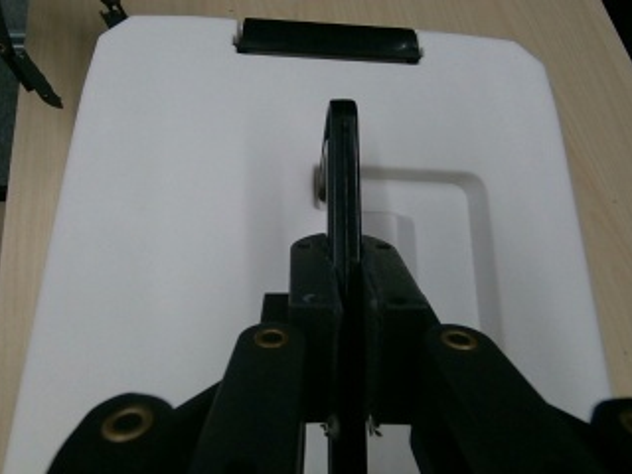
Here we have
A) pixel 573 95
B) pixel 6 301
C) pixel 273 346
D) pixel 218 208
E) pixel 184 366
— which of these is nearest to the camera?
pixel 273 346

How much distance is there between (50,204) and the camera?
32.5 cm

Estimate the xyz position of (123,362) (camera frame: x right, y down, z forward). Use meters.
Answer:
(-0.056, 0.036, 0.120)

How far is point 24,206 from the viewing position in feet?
1.054

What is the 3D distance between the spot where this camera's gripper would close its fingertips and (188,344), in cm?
4.9

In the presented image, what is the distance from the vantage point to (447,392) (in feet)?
0.202

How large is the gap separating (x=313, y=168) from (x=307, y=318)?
9.5 centimetres

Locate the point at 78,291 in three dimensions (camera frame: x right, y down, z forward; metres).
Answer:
(-0.076, 0.017, 0.133)

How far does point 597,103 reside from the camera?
43.9 centimetres

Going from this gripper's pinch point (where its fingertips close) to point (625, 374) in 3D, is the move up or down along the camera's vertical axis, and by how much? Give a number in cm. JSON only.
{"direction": "down", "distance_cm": 9.8}

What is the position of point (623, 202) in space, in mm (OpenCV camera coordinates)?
(278, -31, 401)

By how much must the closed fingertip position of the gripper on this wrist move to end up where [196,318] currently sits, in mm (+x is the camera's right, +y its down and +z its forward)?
(-40, 17, 18)

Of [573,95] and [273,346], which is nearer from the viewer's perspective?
[273,346]

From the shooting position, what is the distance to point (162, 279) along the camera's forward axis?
142mm

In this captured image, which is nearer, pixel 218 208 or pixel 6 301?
pixel 218 208

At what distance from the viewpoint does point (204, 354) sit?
0.411ft

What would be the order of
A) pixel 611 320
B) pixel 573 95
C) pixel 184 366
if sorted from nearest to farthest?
pixel 184 366 < pixel 611 320 < pixel 573 95

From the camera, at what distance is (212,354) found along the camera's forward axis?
126mm

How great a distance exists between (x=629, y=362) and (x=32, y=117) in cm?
52.4

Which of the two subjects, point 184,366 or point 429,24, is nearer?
point 184,366

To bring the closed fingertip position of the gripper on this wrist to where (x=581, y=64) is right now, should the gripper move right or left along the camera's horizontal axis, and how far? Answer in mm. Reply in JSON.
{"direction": "right", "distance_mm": 271}

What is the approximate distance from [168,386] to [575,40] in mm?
532

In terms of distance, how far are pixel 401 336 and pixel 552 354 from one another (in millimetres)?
89

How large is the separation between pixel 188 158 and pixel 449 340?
4.73 inches

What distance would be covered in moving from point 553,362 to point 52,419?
14.8 centimetres

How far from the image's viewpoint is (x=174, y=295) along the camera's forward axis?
135 millimetres

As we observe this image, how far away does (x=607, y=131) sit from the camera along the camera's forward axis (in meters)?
0.428
